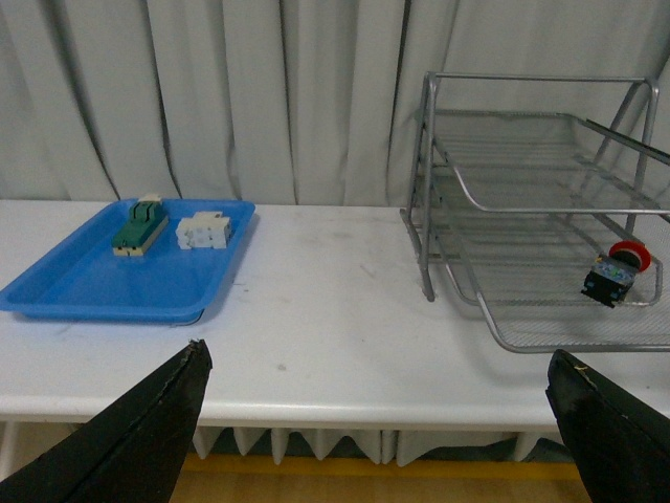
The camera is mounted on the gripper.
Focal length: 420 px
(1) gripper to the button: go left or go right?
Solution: right
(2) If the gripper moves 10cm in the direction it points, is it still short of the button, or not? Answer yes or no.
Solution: yes
